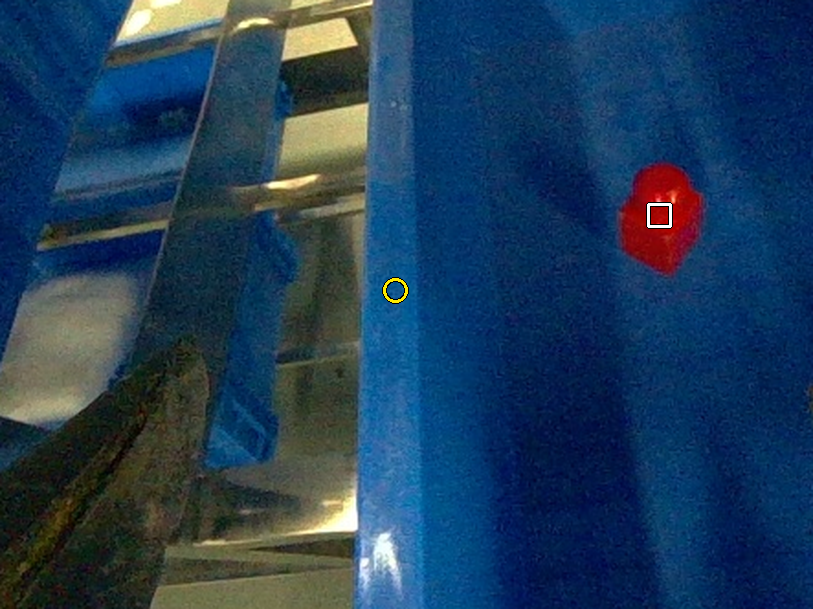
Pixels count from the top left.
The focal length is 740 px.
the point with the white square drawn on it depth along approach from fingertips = 23.7 cm
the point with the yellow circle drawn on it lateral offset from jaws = 2.6 cm to the left
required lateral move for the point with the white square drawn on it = right
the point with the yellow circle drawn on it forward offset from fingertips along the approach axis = 10.4 cm
